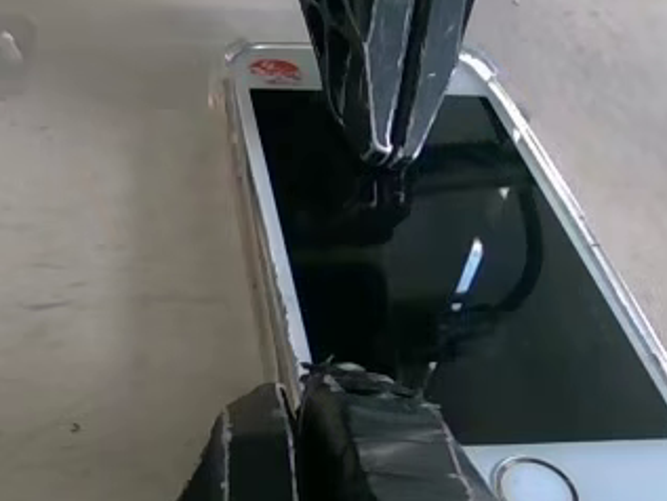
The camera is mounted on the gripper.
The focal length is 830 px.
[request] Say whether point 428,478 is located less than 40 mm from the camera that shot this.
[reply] no
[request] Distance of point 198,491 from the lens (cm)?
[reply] Close to 7.1 cm.
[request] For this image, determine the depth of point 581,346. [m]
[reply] 0.137 m, roughly.
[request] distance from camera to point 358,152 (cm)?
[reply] Point 358,152 sits about 15.5 cm away.
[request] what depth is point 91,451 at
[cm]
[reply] Roughly 11.1 cm.
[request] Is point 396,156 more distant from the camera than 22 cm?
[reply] no
